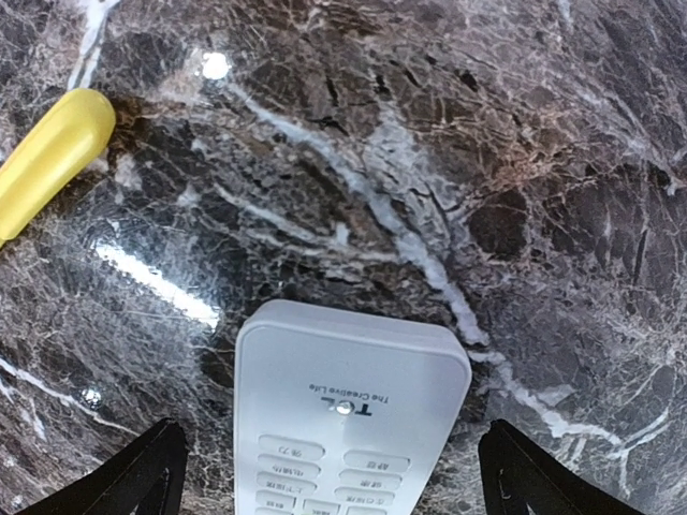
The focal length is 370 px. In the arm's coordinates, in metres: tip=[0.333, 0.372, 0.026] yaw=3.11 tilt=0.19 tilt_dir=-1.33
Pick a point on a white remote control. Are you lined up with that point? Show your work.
White remote control: at (349, 399)
Spot straight below the gripper: (334, 445)
Offset right in the picture ≈ 0.003 m
Offset up in the picture ≈ 0.022 m
Picture right, in the arm's axes = (cos(yaw), sin(yaw)) = (cos(3.11), sin(3.11)) = (-1.000, 0.032)
Picture up, in the arm's axes = (-sin(yaw), cos(yaw)) = (-0.032, -1.000)
Move = offset right × picture right + offset up × picture up = 0.003 × (-1.000, 0.032) + 0.022 × (-0.032, -1.000) = (-0.004, -0.022) m
Target = tip + move = (0.333, 0.372) + (-0.004, -0.022) = (0.329, 0.350) m
Distance to move = √((-0.004)² + (-0.022)²) = 0.022 m
Lined up (within 0.02 m)? 0.022 ≥ 0.02, so no
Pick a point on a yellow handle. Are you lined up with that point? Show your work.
Yellow handle: at (70, 136)
Spot straight below the gripper: (334, 445)
Offset right in the picture ≈ -0.063 m
Offset up in the picture ≈ 0.085 m
Picture right, in the arm's axes = (cos(yaw), sin(yaw)) = (cos(3.11), sin(3.11)) = (-1.000, 0.032)
Picture up, in the arm's axes = (-sin(yaw), cos(yaw)) = (-0.032, -1.000)
Move = offset right × picture right + offset up × picture up = -0.063 × (-1.000, 0.032) + 0.085 × (-0.032, -1.000) = (0.060, -0.087) m
Target = tip + move = (0.333, 0.372) + (0.060, -0.087) = (0.393, 0.285) m
Distance to move = √(0.060² + (-0.087)²) = 0.106 m
Lined up (within 0.02 m)? 0.106 ≥ 0.02, so no
